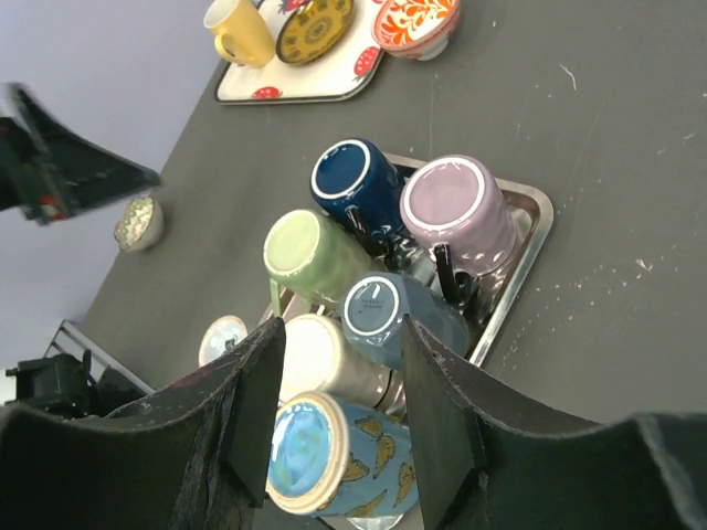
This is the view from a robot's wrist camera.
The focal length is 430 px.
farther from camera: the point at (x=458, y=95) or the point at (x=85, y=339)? The point at (x=85, y=339)
